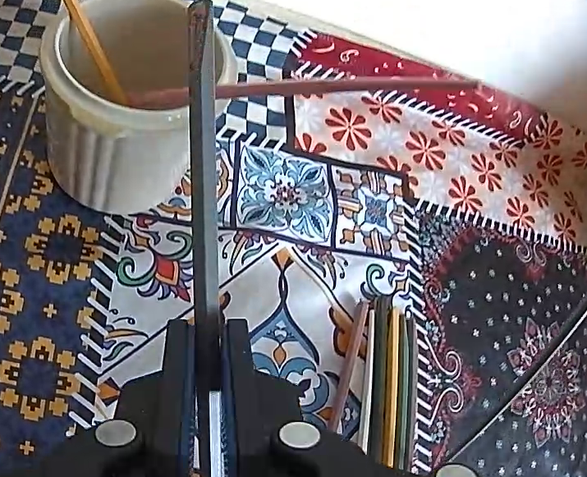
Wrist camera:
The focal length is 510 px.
Comparing the surface at x=180, y=374 and the surface at x=504, y=286, the smaller distance from the camera belongs to the surface at x=180, y=374.
Seen from the camera, of the surface at x=431, y=154 and the surface at x=17, y=61 the further one is the surface at x=431, y=154.
The camera sees the surface at x=387, y=111 at a depth of 40.8 cm.
The 3D distance between the surface at x=431, y=154 and the surface at x=48, y=74 comes to 30.9 cm.
